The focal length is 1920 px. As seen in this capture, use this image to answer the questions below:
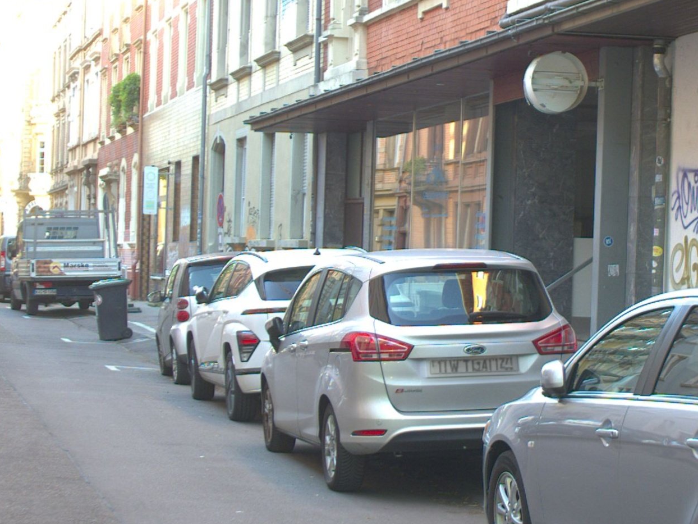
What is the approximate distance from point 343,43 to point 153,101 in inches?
1011

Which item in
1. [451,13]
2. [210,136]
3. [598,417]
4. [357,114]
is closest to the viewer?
[598,417]

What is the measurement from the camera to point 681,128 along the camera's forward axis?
1730 cm

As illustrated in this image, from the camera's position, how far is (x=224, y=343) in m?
19.4

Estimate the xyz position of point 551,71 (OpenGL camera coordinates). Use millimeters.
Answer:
(1865, 1737, -17732)

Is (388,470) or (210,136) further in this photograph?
(210,136)

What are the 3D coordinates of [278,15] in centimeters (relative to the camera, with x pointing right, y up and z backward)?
(-138, 478, -3757)

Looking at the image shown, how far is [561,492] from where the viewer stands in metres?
8.70

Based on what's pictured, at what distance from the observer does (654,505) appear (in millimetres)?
7586

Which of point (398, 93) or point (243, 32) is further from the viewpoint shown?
point (243, 32)

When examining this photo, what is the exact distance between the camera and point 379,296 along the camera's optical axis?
12.5m

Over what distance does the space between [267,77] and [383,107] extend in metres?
13.2

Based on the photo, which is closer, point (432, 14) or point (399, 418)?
point (399, 418)

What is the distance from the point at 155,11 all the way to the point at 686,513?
51.0 meters

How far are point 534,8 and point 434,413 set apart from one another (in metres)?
9.93

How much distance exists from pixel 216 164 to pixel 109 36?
2465 cm

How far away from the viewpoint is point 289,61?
35.9 meters

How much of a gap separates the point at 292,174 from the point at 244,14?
6.88 metres

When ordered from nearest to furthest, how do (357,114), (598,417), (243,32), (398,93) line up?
(598,417), (398,93), (357,114), (243,32)

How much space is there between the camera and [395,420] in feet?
40.0

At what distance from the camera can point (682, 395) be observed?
7569 mm

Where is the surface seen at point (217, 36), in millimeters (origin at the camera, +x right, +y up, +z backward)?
(-3126, 5323, -45753)

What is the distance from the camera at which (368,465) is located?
12.5m
